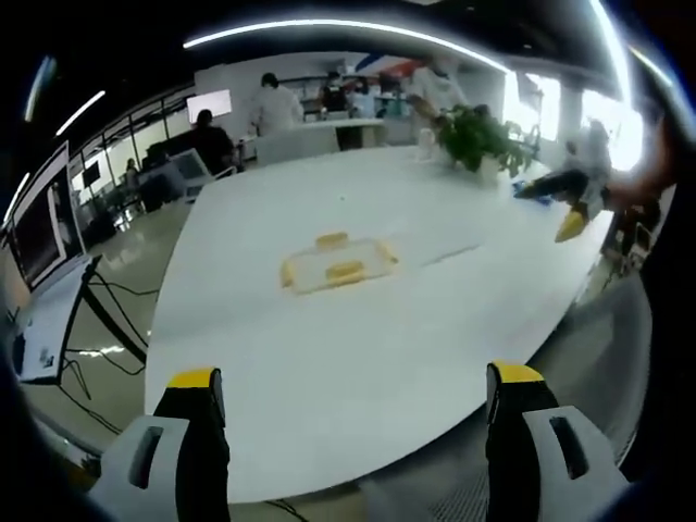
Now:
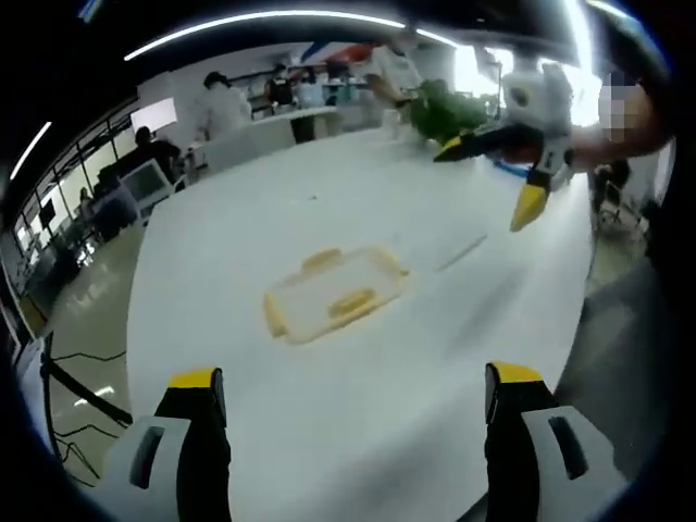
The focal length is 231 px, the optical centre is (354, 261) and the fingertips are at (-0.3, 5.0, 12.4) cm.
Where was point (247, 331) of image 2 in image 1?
[262, 282]
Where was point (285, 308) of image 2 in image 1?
[296, 269]
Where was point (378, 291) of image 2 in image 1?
[367, 266]
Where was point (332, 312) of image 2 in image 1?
[328, 274]
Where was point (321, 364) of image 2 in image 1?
[311, 309]
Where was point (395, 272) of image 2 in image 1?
[386, 257]
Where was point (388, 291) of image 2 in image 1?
[377, 270]
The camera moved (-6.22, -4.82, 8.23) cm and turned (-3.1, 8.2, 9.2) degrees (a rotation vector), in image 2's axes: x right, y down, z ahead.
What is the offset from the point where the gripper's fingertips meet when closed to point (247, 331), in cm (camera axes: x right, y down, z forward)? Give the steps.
In image 1: (262, 282)
Lens distortion: too large to triangulate
Estimated depth ≈ 27.4 cm
Right of the camera ≈ -14.3 cm
Down from the camera ≈ 9.2 cm
From the fingertips = (right, down, depth) − fingertips = (-14.3, 9.2, 27.4) − (-0.3, 5.0, 12.4) = (-14.0, 4.2, 15.0) cm
If I closed now, would that point be between the fingertips? no
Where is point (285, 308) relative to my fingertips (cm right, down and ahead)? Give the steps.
In image 1: (296, 269)
Lens distortion: small
With the camera's turn undone = (296, 269) rotated by (3.1, -8.2, -9.2) degrees = (261, 269)
Parallax in y = 269 − 308 = -39 px
Pixels from centre = 269 − 261 = 8 px
Depth = (focal length × move down − pixels from centre × move ahead) / parallax = (231 × (-4.82) − 8 × 8.23) / (-39) = (-1113.42 − 65.84) / (-39) = -1179.26 / (-39) = 30.2 cm
Right of the camera ≈ -9.5 cm
Down from the camera ≈ 6.5 cm
From the fingertips = (right, down, depth) − fingertips = (-9.5, 6.5, 30.2) − (-0.3, 5.0, 12.4) = (-9.2, 1.5, 17.8) cm
If I closed now, would that point be between the fingertips? no
